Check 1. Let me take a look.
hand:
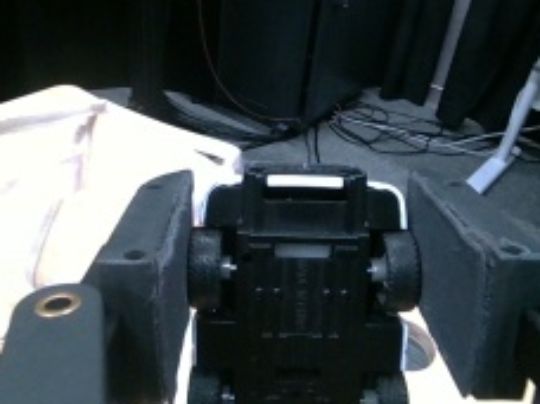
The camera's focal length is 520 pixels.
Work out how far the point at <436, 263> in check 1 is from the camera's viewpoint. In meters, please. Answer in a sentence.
The depth of the point at <436, 263> in check 1 is 0.09 m.
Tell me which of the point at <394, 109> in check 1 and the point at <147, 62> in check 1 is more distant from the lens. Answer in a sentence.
Of the pair the point at <394, 109> in check 1 and the point at <147, 62> in check 1, the one farther out is the point at <394, 109> in check 1.
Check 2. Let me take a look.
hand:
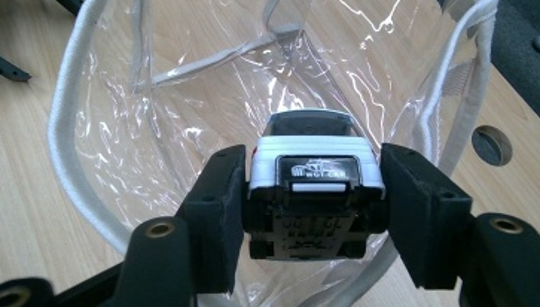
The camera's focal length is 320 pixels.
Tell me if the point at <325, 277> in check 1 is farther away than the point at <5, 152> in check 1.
No
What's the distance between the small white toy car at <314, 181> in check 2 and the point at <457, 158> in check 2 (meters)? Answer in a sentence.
The 3D distance between the small white toy car at <314, 181> in check 2 and the point at <457, 158> in check 2 comes to 0.17 m.
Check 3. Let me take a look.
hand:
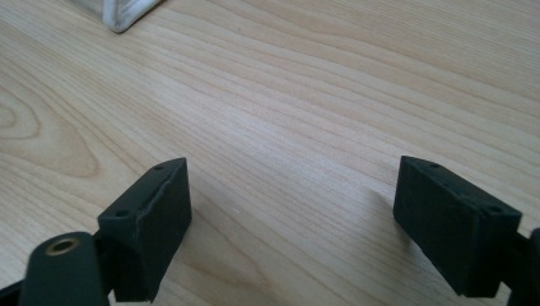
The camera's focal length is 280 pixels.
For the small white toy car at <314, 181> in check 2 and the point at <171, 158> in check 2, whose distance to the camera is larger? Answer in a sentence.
Depth comparison of the small white toy car at <314, 181> in check 2 and the point at <171, 158> in check 2: the farther is the point at <171, 158> in check 2.
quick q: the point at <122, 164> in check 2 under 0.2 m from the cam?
No
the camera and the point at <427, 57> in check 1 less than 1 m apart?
No
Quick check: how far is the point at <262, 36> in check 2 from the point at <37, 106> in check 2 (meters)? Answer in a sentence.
Taking depth into account, the point at <262, 36> in check 2 and the point at <37, 106> in check 2 are 0.23 m apart.
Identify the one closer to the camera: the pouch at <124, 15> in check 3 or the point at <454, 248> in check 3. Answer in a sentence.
Out of the pouch at <124, 15> in check 3 and the point at <454, 248> in check 3, closest to the camera is the point at <454, 248> in check 3.
